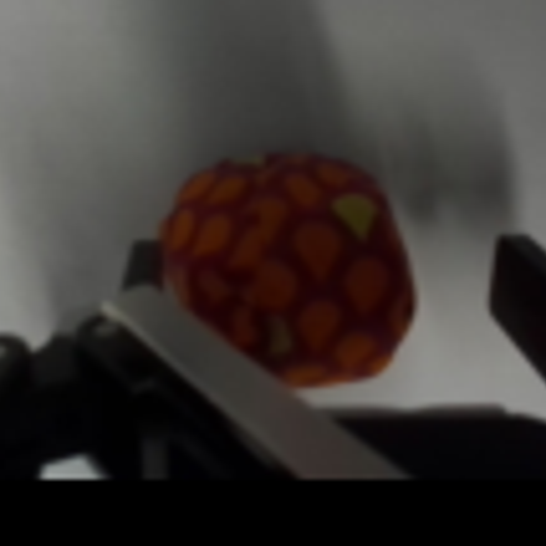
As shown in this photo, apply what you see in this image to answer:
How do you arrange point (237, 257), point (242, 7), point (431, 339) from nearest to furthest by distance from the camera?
point (237, 257)
point (242, 7)
point (431, 339)

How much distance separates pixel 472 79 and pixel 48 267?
5.56 inches

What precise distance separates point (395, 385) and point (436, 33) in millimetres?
115

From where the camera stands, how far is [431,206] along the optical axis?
0.198 meters

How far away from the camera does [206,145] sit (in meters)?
0.181

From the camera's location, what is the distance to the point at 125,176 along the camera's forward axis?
18.2 cm

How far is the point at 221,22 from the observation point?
0.552ft

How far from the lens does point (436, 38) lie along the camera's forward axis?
0.584 feet

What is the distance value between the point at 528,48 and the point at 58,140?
0.142 meters

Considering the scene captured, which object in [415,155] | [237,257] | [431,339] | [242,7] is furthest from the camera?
[431,339]

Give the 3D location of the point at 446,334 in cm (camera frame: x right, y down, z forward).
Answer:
(5.6, 1.9, 21.5)

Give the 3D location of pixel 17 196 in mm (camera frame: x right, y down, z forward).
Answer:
(-77, -23, 180)

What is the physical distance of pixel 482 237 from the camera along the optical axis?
20.3cm

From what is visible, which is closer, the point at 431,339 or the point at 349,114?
the point at 349,114

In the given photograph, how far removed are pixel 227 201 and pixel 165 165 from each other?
3.9 cm

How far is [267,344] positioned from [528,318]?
0.057 metres

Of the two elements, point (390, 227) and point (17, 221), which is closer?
point (390, 227)

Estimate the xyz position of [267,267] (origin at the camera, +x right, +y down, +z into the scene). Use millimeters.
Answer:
(-1, -1, 146)

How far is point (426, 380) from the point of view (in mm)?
220

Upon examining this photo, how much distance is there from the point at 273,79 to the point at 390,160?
0.044m

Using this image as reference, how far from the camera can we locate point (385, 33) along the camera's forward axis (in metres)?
0.175

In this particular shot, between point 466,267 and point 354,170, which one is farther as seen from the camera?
point 466,267

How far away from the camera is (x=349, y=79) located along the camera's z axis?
17.9cm
